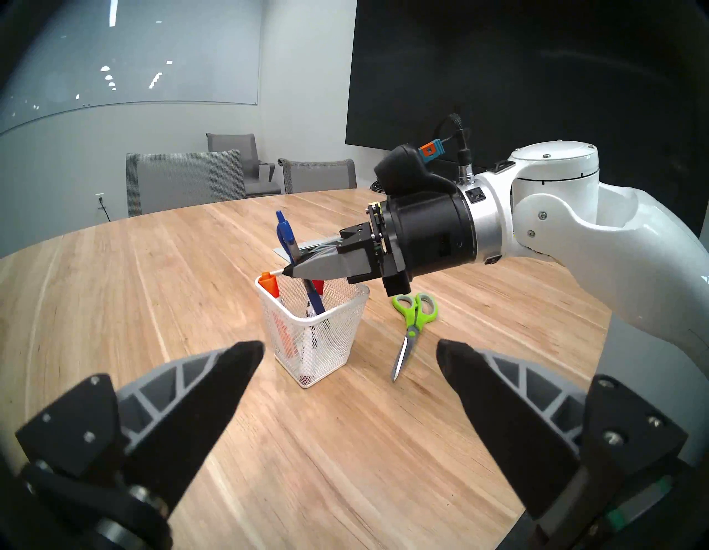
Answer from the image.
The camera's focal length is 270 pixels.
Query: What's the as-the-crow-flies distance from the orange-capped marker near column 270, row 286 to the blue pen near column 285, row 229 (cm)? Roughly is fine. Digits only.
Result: 7
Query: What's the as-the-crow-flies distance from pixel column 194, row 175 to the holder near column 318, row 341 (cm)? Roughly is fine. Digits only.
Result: 106
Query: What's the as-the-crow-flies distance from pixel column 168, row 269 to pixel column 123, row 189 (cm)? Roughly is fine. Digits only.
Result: 223
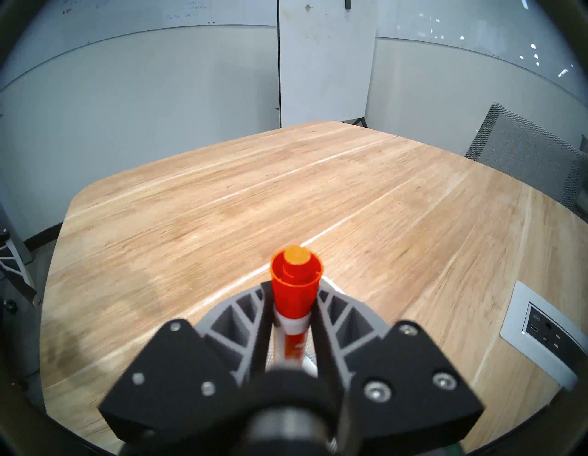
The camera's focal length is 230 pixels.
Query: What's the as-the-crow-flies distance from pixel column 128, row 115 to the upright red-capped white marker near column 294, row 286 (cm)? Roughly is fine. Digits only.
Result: 189
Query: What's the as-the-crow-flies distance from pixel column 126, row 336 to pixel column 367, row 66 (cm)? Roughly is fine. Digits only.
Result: 287
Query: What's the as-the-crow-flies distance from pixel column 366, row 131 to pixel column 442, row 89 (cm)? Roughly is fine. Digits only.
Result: 191
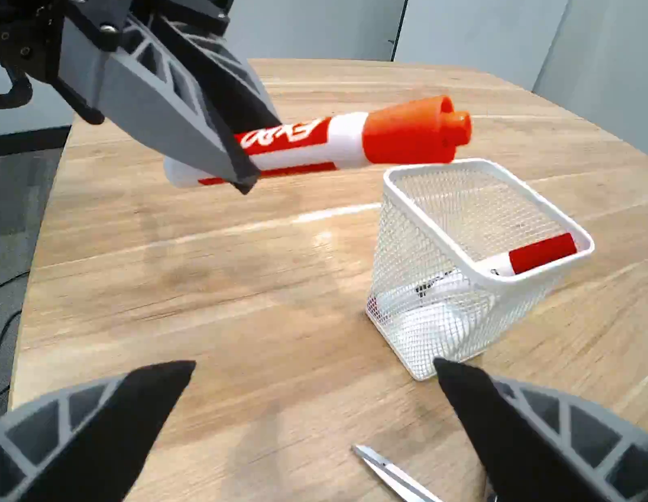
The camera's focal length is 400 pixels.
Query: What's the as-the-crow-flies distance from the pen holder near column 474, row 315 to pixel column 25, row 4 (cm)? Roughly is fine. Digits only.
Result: 23
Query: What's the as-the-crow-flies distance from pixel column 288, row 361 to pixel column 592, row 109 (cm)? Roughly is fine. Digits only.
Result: 294
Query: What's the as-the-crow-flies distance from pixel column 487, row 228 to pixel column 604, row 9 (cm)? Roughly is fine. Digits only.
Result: 289
